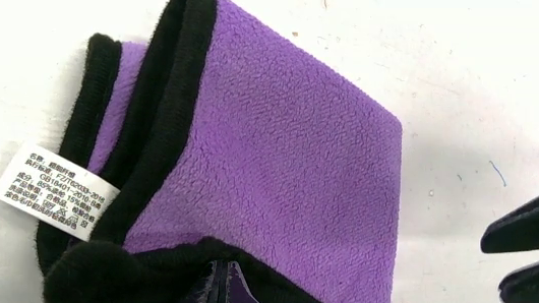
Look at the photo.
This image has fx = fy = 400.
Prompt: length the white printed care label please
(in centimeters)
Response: 3.3

